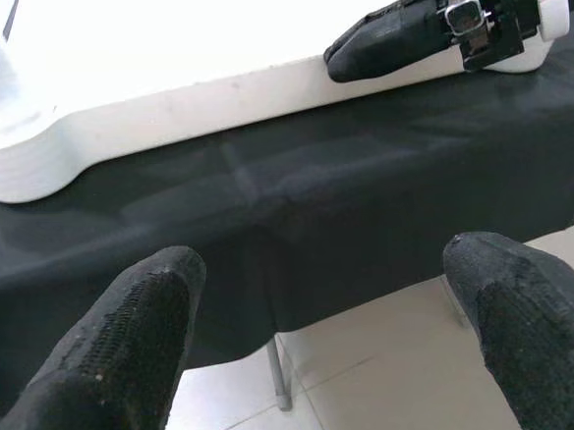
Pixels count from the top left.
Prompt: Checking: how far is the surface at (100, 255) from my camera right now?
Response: Around 219 mm.

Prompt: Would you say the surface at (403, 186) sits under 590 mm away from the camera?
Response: Yes.

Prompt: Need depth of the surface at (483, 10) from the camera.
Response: Around 178 mm.

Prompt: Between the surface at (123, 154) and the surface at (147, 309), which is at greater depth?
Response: The surface at (123, 154).

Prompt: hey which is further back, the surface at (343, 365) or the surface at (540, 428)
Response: The surface at (343, 365).

